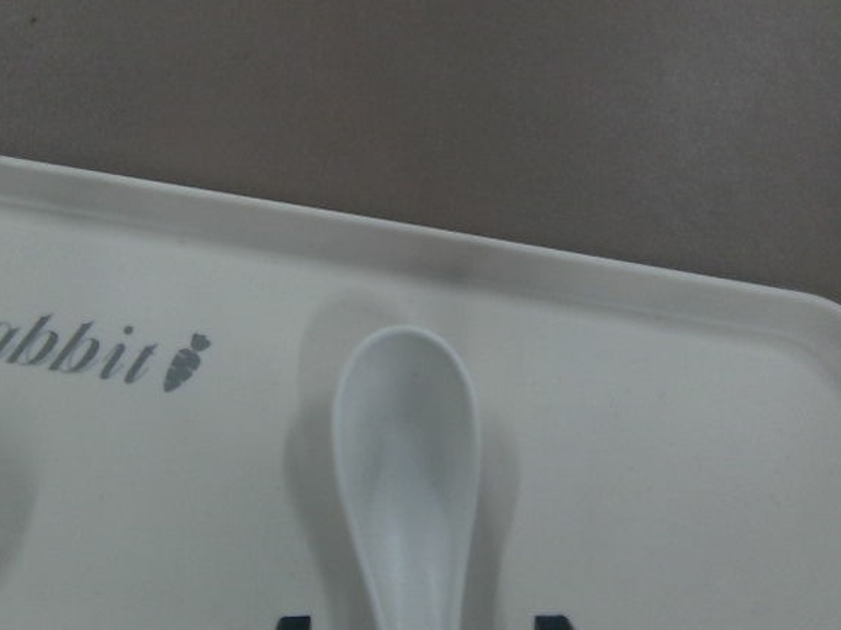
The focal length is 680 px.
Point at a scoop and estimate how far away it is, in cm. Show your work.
Location: (405, 422)
Edge pixels: (337, 478), (477, 478)
Size in the image = 477 - 337 = 140 px
Actual size: about 3.4 cm
Distance from the camera = focal length * actual size / size in the image = 680 * 3.4 / 140 = 16.5 cm
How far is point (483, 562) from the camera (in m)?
0.171
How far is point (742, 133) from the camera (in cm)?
21.3
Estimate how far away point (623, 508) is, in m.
0.177
